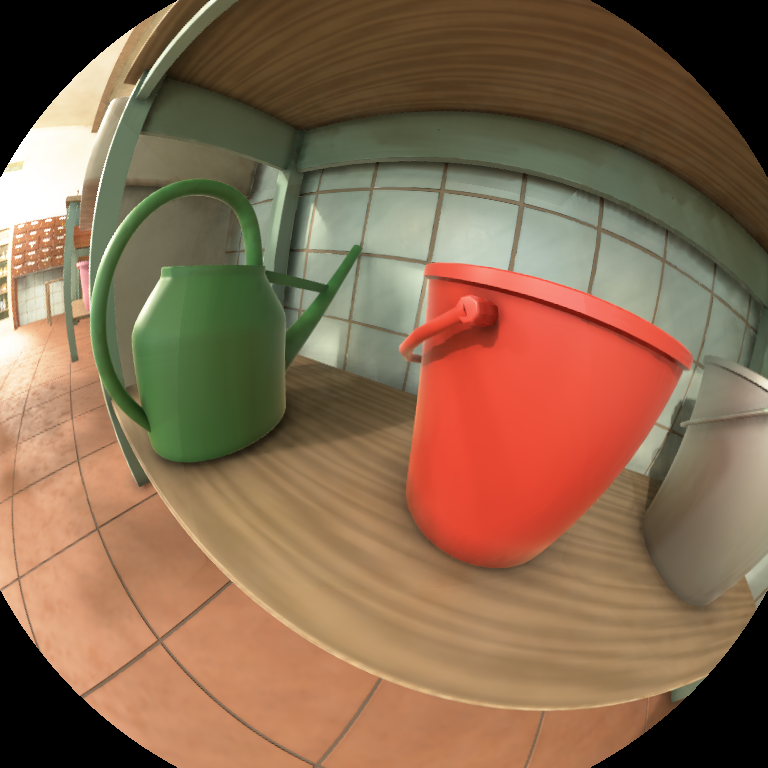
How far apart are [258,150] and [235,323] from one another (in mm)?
466

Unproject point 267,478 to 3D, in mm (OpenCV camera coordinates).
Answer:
(-122, 99, 244)

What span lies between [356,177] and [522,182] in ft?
1.124

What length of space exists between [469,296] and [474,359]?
3.9 cm

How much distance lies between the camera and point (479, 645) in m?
0.113

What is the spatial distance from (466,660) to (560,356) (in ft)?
0.675

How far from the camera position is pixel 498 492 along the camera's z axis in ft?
0.472

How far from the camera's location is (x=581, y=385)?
9.9 centimetres

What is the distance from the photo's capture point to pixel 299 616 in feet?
0.409

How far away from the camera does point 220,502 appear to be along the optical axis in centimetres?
19.8

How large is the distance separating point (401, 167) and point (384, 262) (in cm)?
21.4

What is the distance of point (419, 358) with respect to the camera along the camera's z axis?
0.248 metres

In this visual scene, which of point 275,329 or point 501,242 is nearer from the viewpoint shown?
point 275,329

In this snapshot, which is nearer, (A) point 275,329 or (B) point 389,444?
(A) point 275,329

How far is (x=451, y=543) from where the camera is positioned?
0.611 feet

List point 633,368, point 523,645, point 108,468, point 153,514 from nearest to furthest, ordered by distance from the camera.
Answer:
1. point 633,368
2. point 523,645
3. point 153,514
4. point 108,468

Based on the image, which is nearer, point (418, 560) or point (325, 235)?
point (418, 560)

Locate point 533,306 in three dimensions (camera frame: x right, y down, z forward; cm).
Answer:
(6.8, -3.5, 10.2)

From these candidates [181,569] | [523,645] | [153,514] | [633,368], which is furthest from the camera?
[153,514]

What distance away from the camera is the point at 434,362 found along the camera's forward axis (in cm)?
17.3

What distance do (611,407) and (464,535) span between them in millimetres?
141

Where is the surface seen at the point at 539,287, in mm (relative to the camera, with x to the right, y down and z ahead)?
(67, -42, 94)

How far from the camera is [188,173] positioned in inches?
14.14
